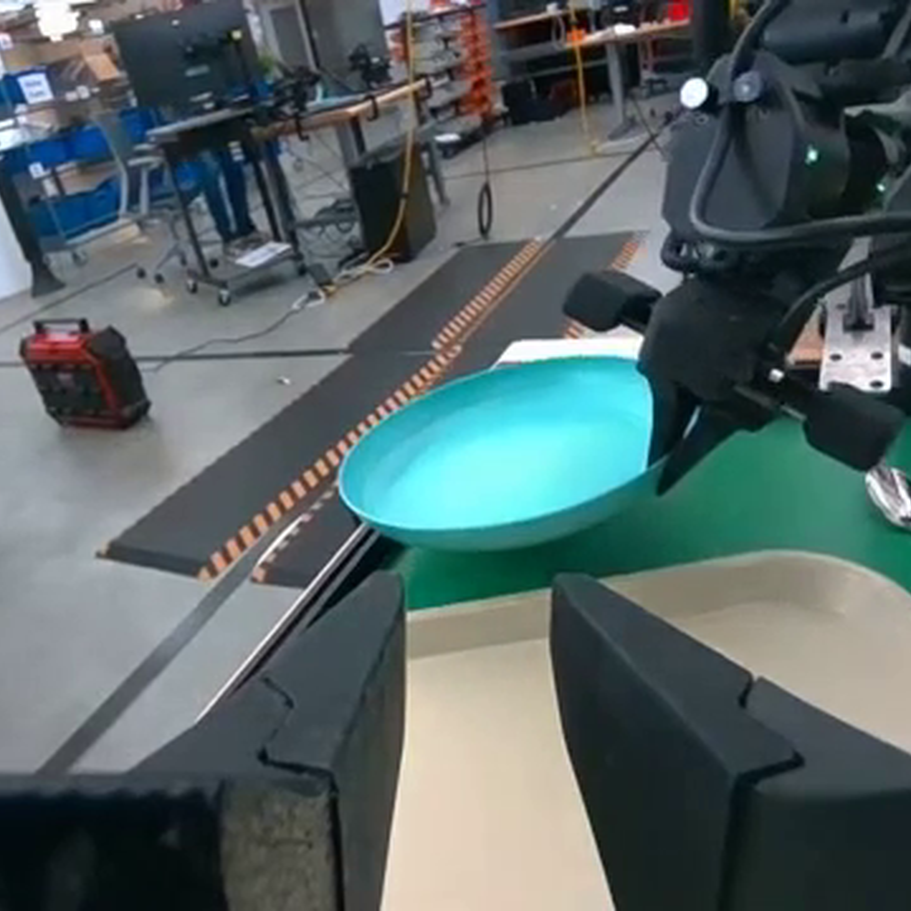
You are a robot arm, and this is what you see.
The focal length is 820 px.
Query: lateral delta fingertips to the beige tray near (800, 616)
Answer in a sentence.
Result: The lateral offset of the beige tray from the gripper fingertips is 0.208 m right.
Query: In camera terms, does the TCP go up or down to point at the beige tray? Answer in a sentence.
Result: In the wrist camera image, pointing straight at the beige tray requires the gripper to move down.
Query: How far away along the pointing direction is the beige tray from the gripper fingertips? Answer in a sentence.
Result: To be level with the beige tray, the gripper must still advance 0.303 m.
